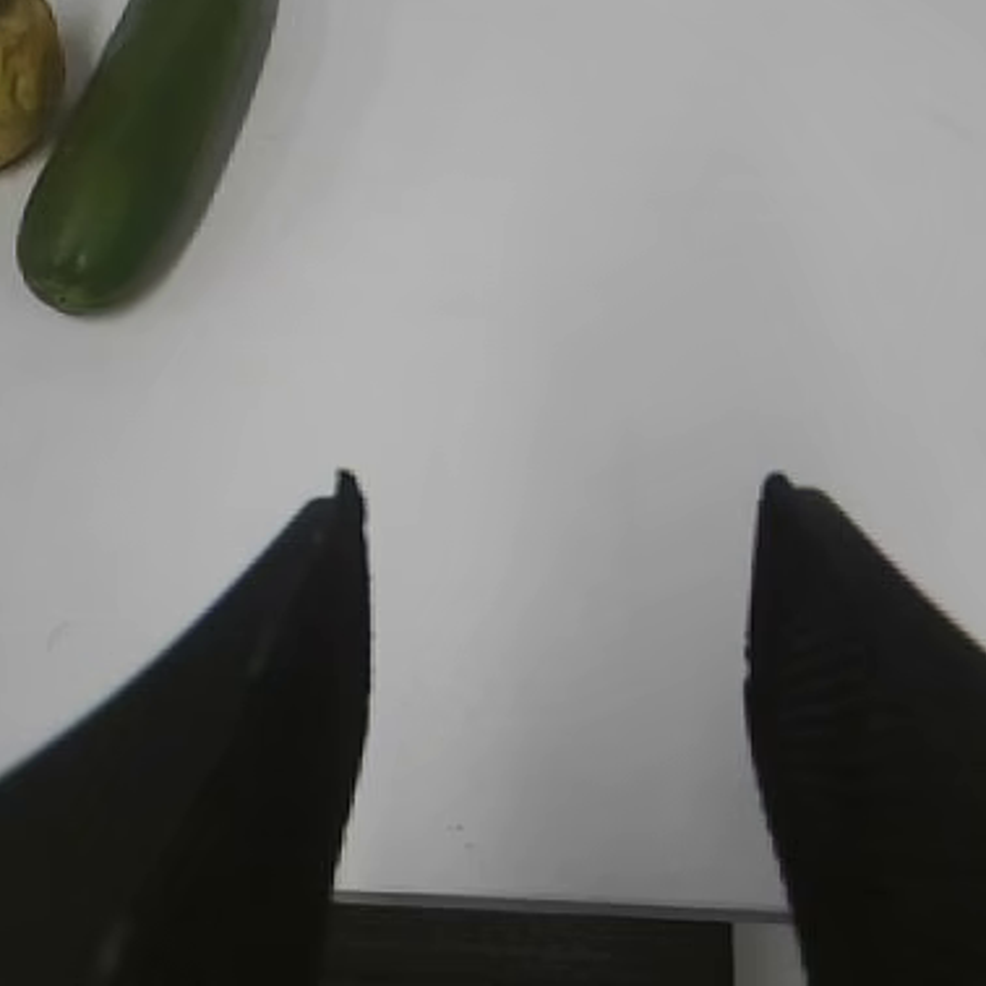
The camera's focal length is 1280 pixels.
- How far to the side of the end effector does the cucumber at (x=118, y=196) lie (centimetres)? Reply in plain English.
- 12.5cm to the left, more or less.
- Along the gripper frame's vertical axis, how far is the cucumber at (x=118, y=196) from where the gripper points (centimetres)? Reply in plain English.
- You'd move 5.2cm down.
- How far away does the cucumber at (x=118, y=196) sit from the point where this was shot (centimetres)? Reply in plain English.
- 37.6cm or so.
